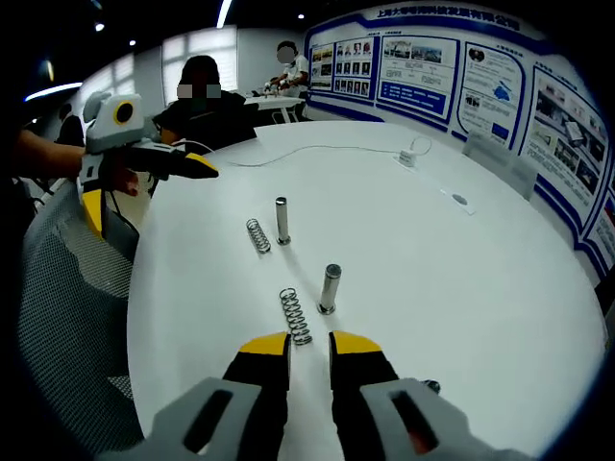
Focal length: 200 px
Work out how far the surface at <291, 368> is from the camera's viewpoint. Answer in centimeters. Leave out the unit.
13.6
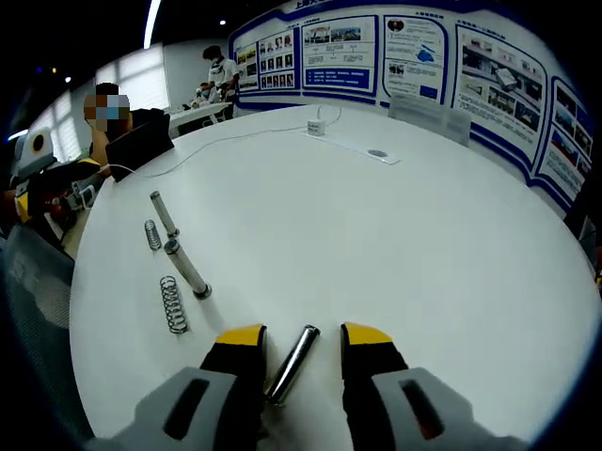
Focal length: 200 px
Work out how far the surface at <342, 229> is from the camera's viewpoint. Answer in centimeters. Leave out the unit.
20.1
